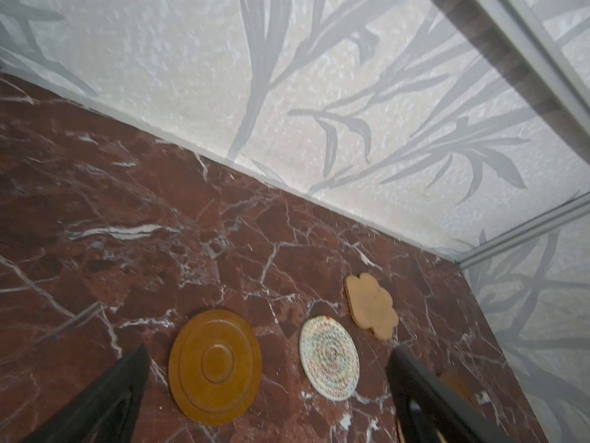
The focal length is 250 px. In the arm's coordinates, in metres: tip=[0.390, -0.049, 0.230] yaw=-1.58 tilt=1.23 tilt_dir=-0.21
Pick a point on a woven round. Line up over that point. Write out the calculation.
Woven round: pixel (328, 349)
Spot straight below the gripper: (154, 418)
Gap right in the image ≈ 0.224 m
Gap up in the image ≈ 0.082 m
Image right, in the arm's axes = (cos(yaw), sin(yaw)) = (cos(-1.58), sin(-1.58)) = (-0.009, -1.000)
Image up, in the arm's axes = (-sin(yaw), cos(yaw)) = (1.000, -0.009)
Move = gap right · image right + gap up · image up = 0.224 · (-0.009, -1.000) + 0.082 · (1.000, -0.009) = (0.080, -0.225) m
Target = tip + move = (0.390, -0.049) + (0.080, -0.225) = (0.470, -0.274) m
Distance to move = √(0.080² + (-0.225)²) = 0.239 m
Lined up already (within 0.02 m)? 0.239 ≥ 0.02, so no
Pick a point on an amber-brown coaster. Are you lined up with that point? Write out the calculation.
Amber-brown coaster: pixel (215, 354)
Spot straight below the gripper: (154, 418)
Gap right in the image ≈ 0.051 m
Gap up in the image ≈ 0.056 m
Image right, in the arm's axes = (cos(yaw), sin(yaw)) = (cos(-1.58), sin(-1.58)) = (-0.009, -1.000)
Image up, in the arm's axes = (-sin(yaw), cos(yaw)) = (1.000, -0.009)
Move = gap right · image right + gap up · image up = 0.051 · (-0.009, -1.000) + 0.056 · (1.000, -0.009) = (0.056, -0.052) m
Target = tip + move = (0.390, -0.049) + (0.056, -0.052) = (0.446, -0.101) m
Distance to move = √(0.056² + (-0.052)²) = 0.076 m
Lined up (within 0.02 m)? 0.076 ≥ 0.02, so no
